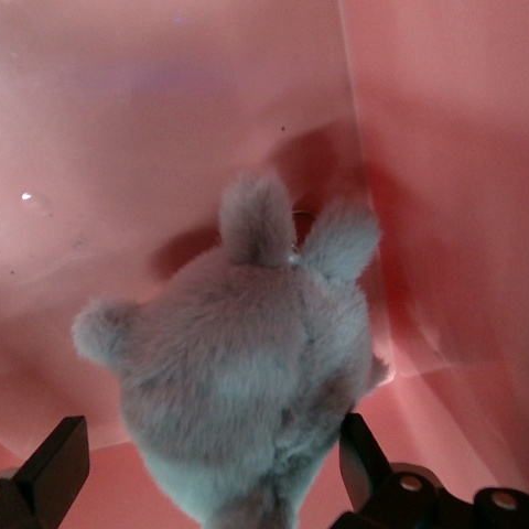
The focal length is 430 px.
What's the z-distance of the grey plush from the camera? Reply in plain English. The camera is 4.6 inches from the grey plush.
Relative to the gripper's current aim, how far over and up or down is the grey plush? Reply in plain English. Slide 0.4 inches to the right and 1.5 inches up.
